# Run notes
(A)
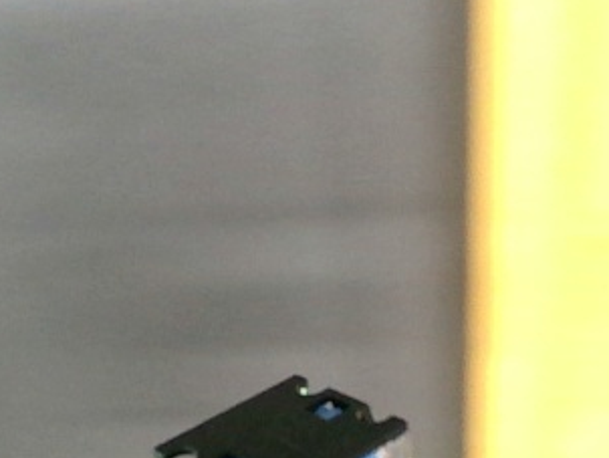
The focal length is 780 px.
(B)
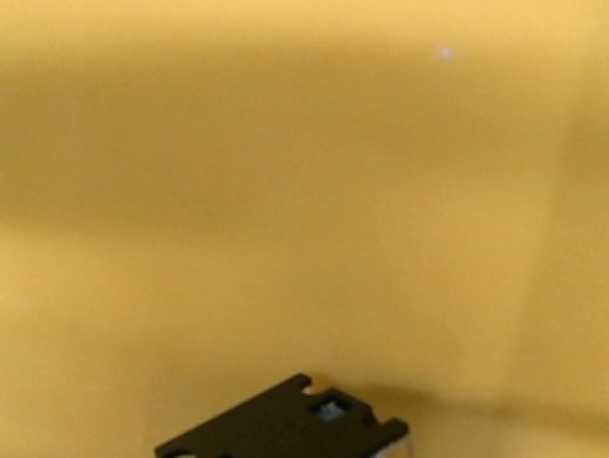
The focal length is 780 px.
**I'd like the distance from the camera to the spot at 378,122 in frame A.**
26.7 cm

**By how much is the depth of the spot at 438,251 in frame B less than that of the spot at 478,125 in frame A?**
12.9 cm

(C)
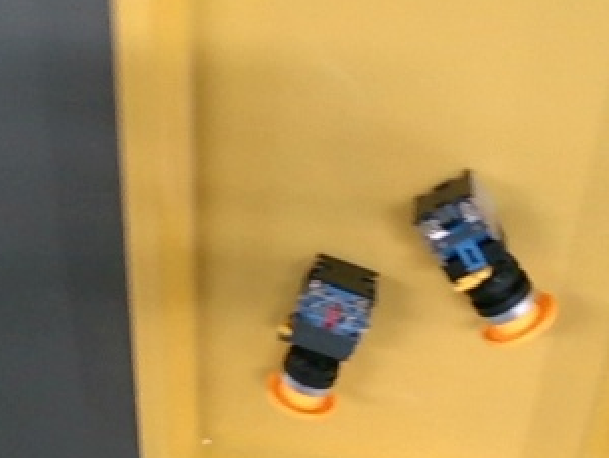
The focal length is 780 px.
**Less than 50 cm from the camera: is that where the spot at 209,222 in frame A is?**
yes

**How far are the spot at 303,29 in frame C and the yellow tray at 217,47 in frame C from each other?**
4.1 cm

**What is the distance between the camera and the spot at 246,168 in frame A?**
27.9 cm

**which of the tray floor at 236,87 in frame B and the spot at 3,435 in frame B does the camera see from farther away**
the spot at 3,435 in frame B

